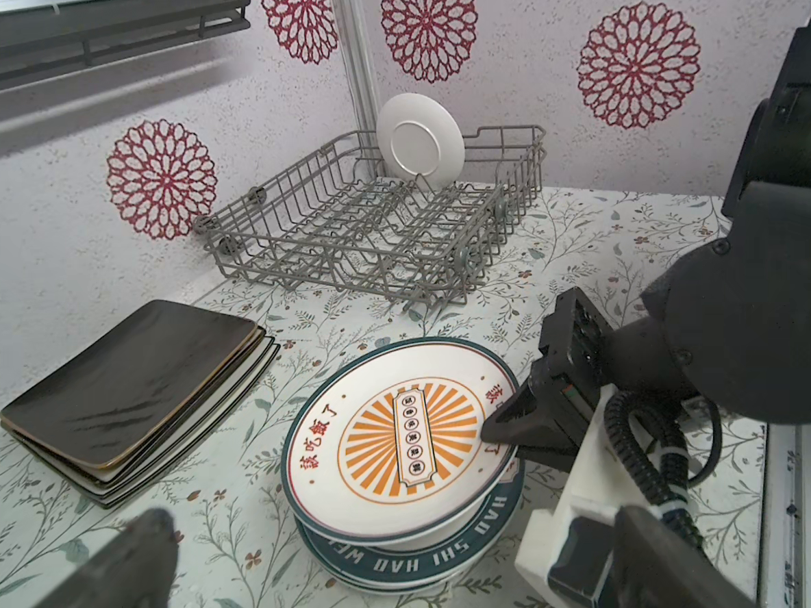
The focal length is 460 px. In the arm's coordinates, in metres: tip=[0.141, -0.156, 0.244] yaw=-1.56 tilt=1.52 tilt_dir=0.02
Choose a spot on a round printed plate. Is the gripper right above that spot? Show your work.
Round printed plate: at (391, 464)
Going straight down, the gripper lands: below the picture
Offset right in the picture ≈ -0.041 m
Offset up in the picture ≈ 0.171 m
Picture right, in the arm's axes = (cos(yaw), sin(yaw)) = (cos(-1.56), sin(-1.56)) = (0.011, -1.000)
Picture up, in the arm's axes = (-sin(yaw), cos(yaw)) = (1.000, 0.011)
Move = offset right · picture right + offset up · picture up = -0.041 · (0.011, -1.000) + 0.171 · (1.000, 0.011) = (0.171, 0.043) m
Target = tip + move = (0.141, -0.156) + (0.171, 0.043) = (0.312, -0.113) m
Distance to move = √(0.171² + 0.043²) = 0.176 m
Lined up (within 0.02 m)? 0.176 ≥ 0.02, so no
